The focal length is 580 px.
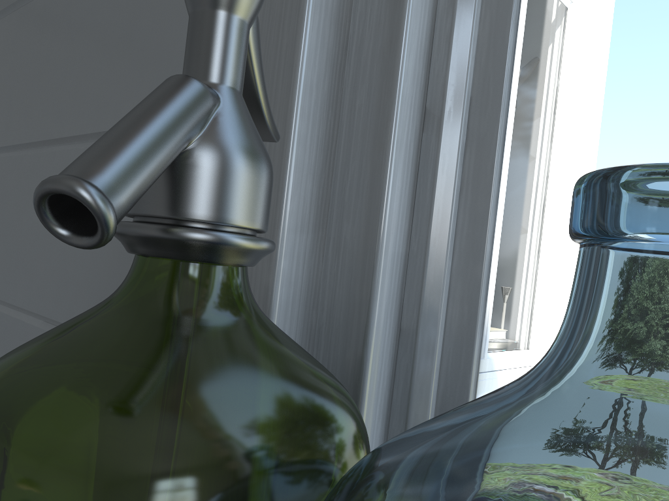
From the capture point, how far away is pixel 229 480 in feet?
12.7

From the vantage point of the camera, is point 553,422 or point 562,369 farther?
point 553,422

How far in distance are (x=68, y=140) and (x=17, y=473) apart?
322 centimetres

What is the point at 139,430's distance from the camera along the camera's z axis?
12.0 feet

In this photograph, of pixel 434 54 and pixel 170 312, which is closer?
pixel 434 54

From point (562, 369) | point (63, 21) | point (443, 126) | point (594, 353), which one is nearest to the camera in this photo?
point (443, 126)

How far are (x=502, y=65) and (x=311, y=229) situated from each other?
0.40 ft

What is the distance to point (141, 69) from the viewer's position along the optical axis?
0.40m

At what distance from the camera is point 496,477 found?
6.69m

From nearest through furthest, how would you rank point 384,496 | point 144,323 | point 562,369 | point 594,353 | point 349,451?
1. point 349,451
2. point 144,323
3. point 562,369
4. point 384,496
5. point 594,353

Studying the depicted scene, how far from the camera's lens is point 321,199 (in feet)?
0.95

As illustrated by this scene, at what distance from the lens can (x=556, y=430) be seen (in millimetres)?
6380

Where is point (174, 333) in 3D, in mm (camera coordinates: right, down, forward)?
(-977, 443, 3529)

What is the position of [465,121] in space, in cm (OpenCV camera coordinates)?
(6, -7, 28)

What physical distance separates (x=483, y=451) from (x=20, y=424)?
476 cm

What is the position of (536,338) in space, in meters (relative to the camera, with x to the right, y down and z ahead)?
(0.09, 0.04, 0.27)

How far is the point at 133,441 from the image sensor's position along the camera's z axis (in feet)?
12.1

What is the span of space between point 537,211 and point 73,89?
0.38 metres

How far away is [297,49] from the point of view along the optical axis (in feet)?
0.90

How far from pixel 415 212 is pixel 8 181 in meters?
0.45

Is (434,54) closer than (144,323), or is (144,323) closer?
(434,54)

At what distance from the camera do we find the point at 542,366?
2123 mm

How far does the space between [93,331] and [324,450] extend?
4.96 feet
